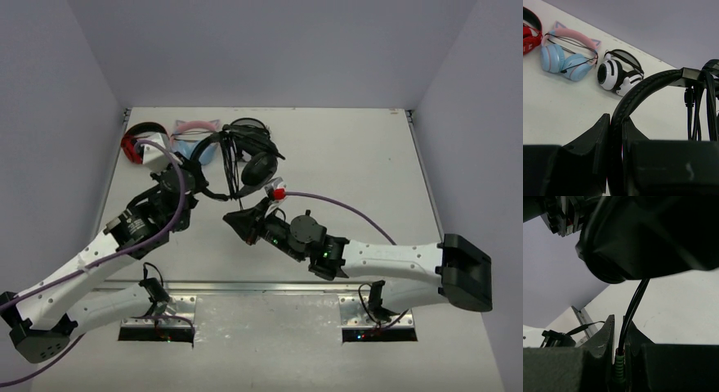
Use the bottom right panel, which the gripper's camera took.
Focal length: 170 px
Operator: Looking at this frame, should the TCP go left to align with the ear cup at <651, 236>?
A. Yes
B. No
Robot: B. No
